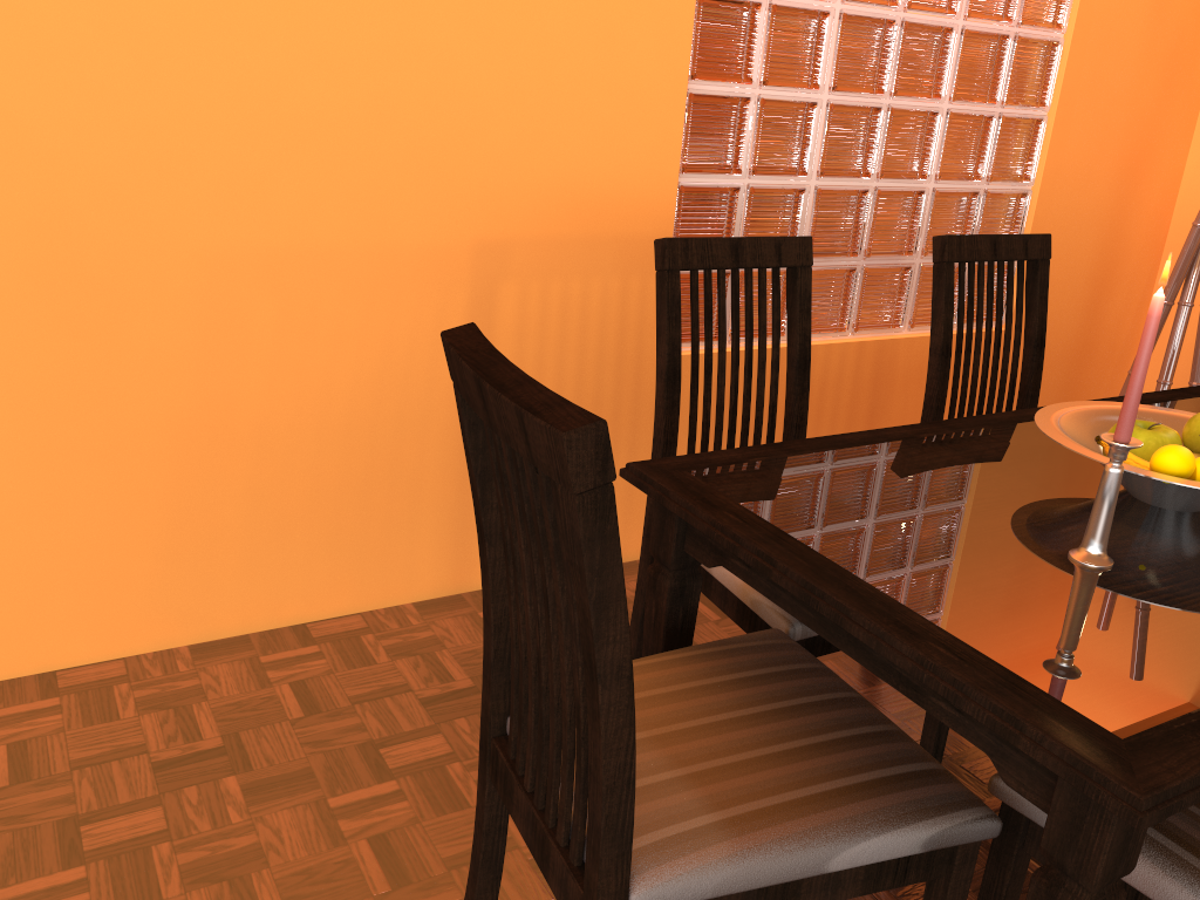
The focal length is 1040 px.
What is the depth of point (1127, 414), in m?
1.01
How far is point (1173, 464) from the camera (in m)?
1.16
